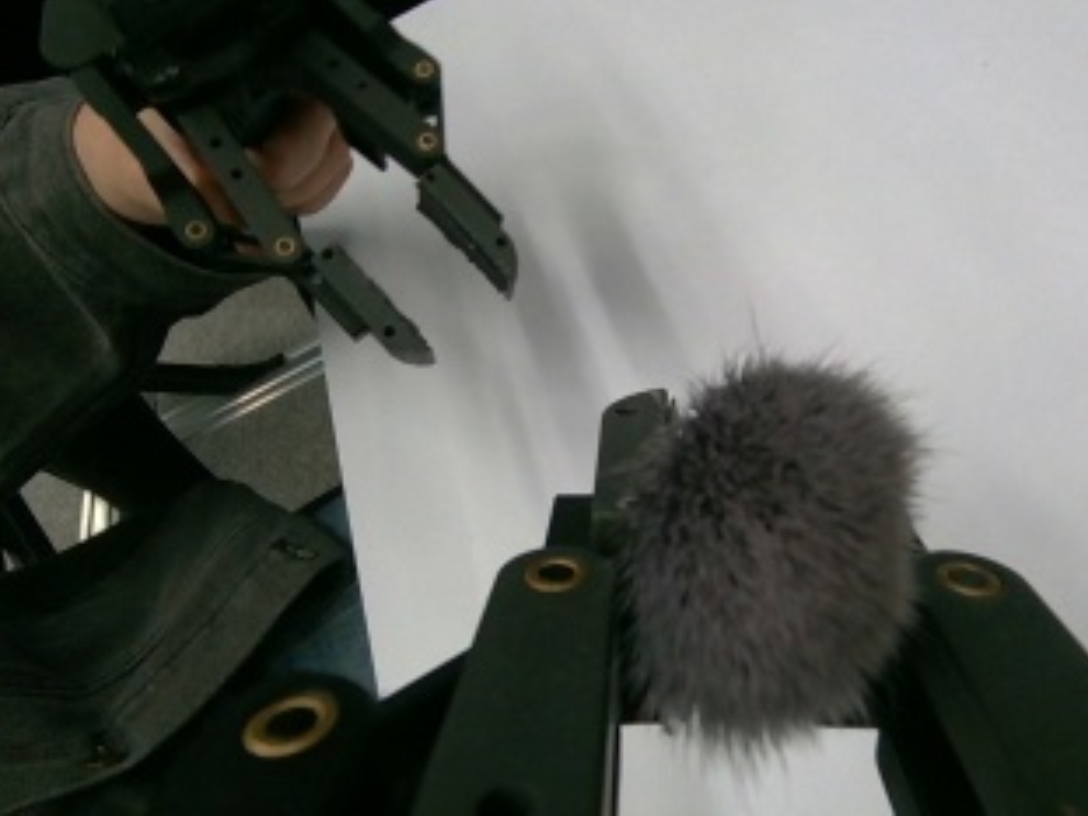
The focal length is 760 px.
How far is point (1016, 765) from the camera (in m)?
0.051
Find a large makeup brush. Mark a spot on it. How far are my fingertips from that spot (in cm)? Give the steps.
Where the fingertips would meet: at (699, 440), depth ≈ 11.2 cm
Large makeup brush: at (774, 537), depth ≈ 7.0 cm
Ahead = object depth − fingertip depth = 7.0 − 11.2 = -4.2 cm
Right of the fingertips ≈ 0.4 cm
Down from the fingertips ≈ 0.7 cm
Straight-line distance = √(ahead² + right² + down²) = √((-4.2)² + 0.4² + 0.7²) = 4.3 cm
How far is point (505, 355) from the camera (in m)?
0.307
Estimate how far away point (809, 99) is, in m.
0.326
